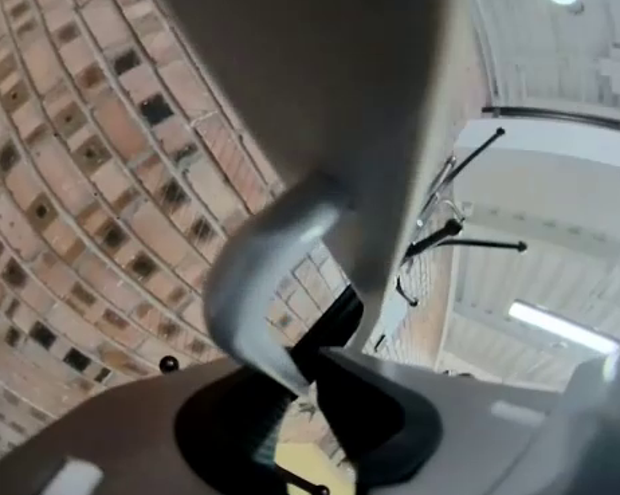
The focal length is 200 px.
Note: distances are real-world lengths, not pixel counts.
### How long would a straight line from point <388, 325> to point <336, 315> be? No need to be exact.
84 centimetres

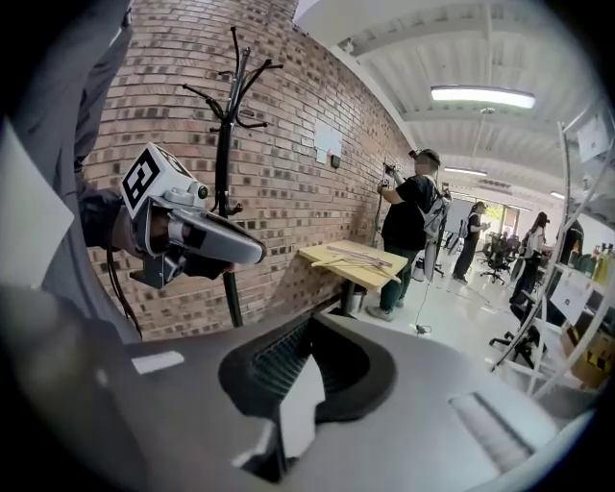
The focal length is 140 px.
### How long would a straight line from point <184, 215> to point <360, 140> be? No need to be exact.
155 centimetres

